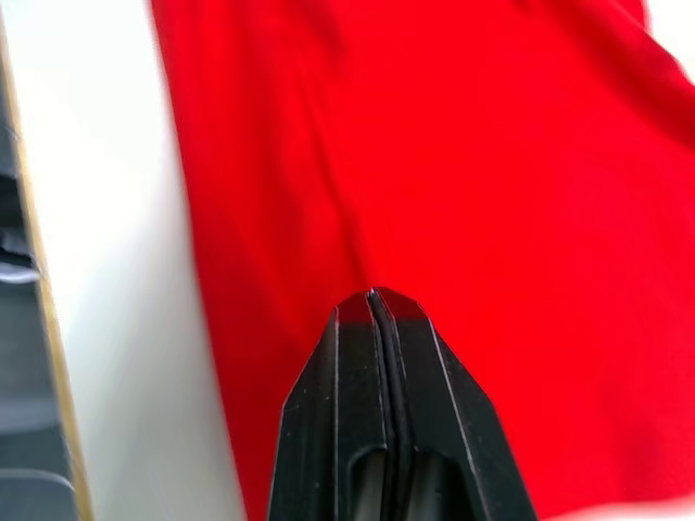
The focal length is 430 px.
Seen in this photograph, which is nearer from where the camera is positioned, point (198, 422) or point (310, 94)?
point (198, 422)

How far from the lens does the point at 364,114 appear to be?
0.178 meters

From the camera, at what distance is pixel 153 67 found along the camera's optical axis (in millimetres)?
174

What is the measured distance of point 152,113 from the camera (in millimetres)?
168

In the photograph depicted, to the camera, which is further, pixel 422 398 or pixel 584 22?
pixel 584 22

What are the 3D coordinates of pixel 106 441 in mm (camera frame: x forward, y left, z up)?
(125, 72, -55)

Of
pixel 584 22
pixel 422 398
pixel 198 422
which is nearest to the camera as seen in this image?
pixel 422 398

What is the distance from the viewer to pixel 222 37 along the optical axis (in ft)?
0.590

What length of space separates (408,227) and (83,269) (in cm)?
11.5

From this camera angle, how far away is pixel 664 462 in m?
0.136

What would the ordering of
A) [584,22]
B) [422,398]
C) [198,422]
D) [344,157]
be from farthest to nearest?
[584,22] → [344,157] → [198,422] → [422,398]

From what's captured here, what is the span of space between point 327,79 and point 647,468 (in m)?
0.184

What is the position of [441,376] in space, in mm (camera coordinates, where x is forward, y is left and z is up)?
(64, -14, -18)

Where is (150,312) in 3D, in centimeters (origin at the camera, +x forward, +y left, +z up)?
(14.2, 6.6, -1.8)

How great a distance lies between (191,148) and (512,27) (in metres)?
0.165

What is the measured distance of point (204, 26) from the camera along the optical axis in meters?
0.181

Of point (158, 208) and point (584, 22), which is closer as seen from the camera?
point (158, 208)

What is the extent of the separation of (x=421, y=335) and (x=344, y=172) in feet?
0.349

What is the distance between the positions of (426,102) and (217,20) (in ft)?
0.320

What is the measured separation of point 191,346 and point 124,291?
30 mm

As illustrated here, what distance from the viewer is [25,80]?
0.527 ft

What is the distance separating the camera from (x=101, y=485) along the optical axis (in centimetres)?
12.1

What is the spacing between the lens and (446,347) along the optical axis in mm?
69
